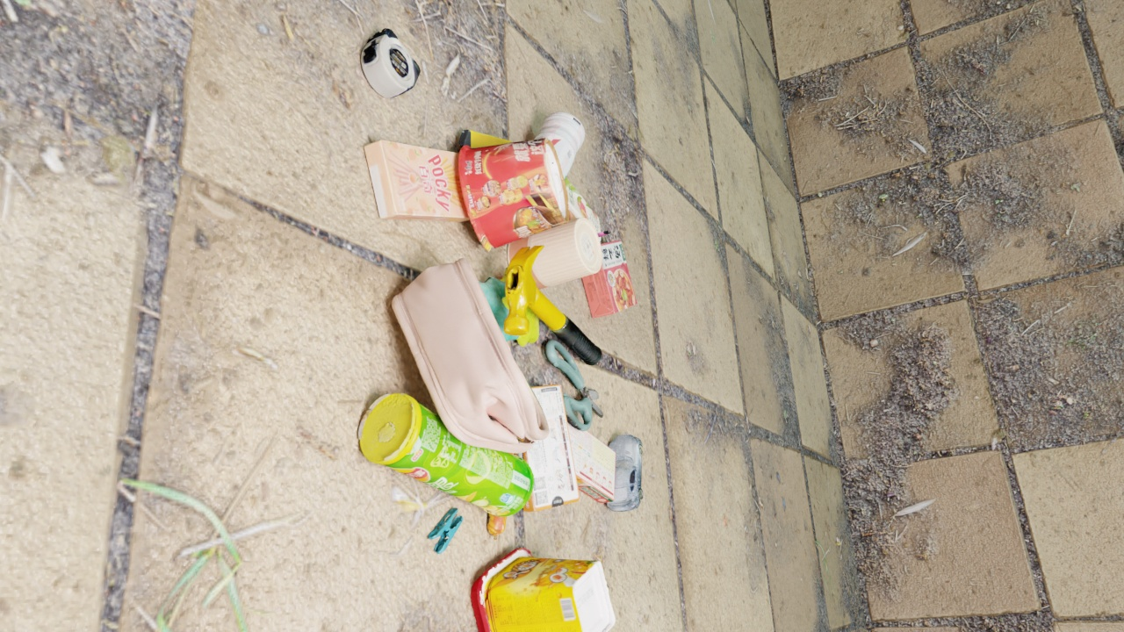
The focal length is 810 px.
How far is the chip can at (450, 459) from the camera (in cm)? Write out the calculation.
Edges: (362, 415), (529, 498)
Actual size across the line of sight ≈ 19.5 cm
Apparent size = √((529 − 362)² + (498 − 415)²) = 186 px
Distance from the camera = focal length × actual size ÷ apparent size = 810 × 19.5 ÷ 186 = 84.9 cm
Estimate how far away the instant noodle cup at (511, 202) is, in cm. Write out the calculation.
Edges: (509, 142), (509, 243)
Actual size across the line of sight ≈ 12.7 cm
Apparent size = 243 − 142 = 101 px
Distance from the camera = focal length × actual size ÷ apparent size = 810 × 12.7 ÷ 101 = 101.9 cm
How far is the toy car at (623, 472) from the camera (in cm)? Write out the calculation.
Edges: (626, 434), (624, 511)
Actual size across the line of sight ≈ 11.5 cm
Apparent size = √((626 − 624)² + (511 − 434)²) = 77 px
Distance from the camera = focal length × actual size ÷ apparent size = 810 × 11.5 ÷ 77 = 121.0 cm
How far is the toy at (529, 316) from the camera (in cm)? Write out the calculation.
Edges: (502, 296), (536, 342)
Actual size across the line of sight ≈ 7.5 cm
Apparent size = √((536 − 502)² + (342 − 296)²) = 57 px
Distance from the camera = focal length × actual size ÷ apparent size = 810 × 7.5 ÷ 57 = 106.6 cm
